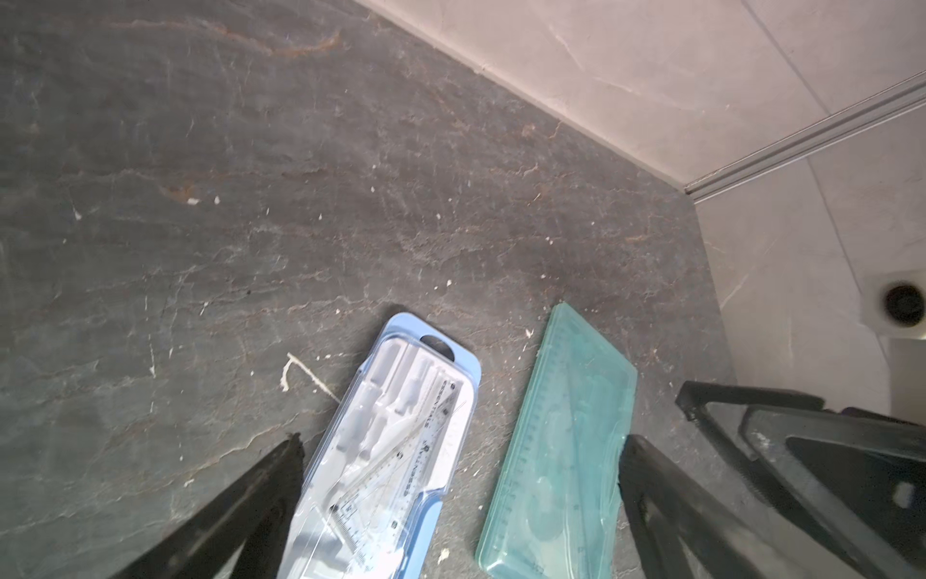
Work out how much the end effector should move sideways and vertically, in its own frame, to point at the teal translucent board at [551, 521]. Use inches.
It's 3.5 inches right and 10.3 inches down in the gripper's frame.

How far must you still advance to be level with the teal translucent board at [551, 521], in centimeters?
It's 12.2 centimeters.

